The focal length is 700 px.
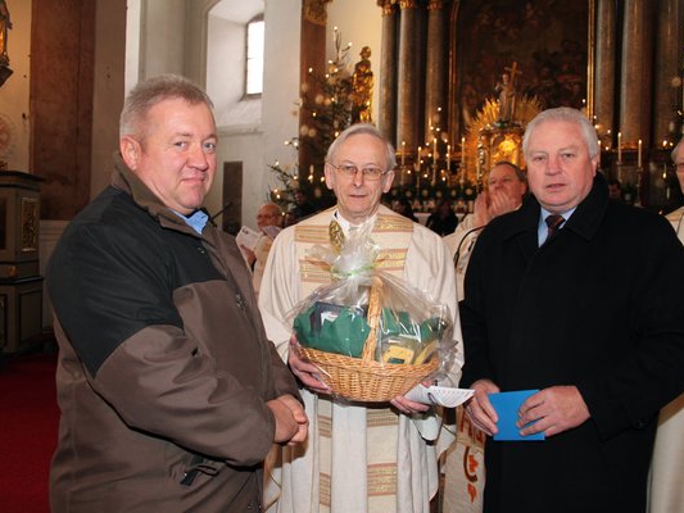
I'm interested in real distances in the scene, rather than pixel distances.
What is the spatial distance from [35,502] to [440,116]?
39.9ft

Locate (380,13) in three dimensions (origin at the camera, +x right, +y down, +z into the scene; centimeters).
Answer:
(92, -579, 1668)

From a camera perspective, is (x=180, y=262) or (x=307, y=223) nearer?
(x=180, y=262)

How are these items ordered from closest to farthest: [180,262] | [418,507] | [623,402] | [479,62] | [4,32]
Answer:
[180,262]
[623,402]
[418,507]
[4,32]
[479,62]

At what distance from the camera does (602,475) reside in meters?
2.35

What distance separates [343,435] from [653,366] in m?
1.29

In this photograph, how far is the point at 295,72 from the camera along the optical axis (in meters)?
16.2

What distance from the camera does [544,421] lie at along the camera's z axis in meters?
2.23

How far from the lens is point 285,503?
3056mm

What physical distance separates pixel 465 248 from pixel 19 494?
3458 millimetres

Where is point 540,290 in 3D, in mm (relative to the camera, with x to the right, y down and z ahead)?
(697, 119, 2452)

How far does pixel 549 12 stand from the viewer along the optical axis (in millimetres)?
14324

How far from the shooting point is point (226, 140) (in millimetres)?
18436

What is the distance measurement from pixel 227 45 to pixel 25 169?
10.7 m

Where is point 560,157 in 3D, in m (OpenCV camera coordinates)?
(0.77, -0.35, 2.47)

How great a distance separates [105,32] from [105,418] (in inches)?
397

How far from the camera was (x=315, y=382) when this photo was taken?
99.1 inches

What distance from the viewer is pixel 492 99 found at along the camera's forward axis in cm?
1475

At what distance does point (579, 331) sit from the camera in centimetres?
238

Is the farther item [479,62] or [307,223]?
[479,62]

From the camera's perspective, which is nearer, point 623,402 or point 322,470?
point 623,402

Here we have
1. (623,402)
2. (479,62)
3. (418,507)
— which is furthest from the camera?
(479,62)

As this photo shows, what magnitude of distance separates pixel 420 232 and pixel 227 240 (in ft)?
3.74
